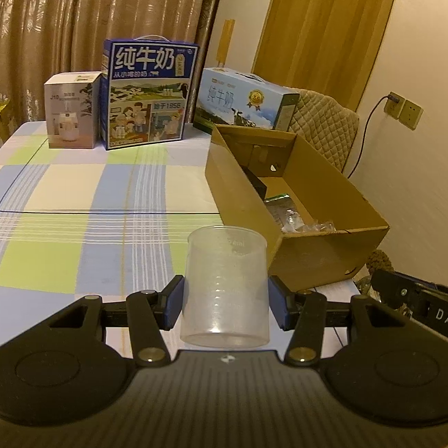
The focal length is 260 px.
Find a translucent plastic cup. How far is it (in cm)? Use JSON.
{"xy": [225, 301], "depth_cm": 12.6}
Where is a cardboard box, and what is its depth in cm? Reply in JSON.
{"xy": [231, 97], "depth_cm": 67.4}
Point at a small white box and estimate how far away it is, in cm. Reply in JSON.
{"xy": [70, 94], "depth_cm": 46.8}
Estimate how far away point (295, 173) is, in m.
0.604
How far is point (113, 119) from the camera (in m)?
0.544
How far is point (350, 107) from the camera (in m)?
0.918
